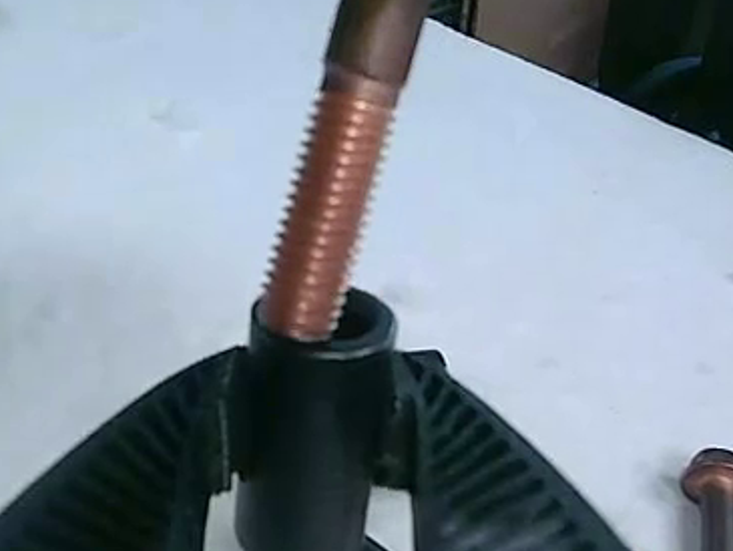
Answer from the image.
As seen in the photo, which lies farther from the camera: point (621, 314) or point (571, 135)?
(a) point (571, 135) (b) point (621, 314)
(a)
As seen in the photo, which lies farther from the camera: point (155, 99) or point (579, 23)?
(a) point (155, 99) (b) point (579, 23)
(b)
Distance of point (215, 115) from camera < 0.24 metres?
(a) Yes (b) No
(b)
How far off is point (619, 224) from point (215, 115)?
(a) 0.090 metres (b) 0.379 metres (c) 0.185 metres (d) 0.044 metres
(c)
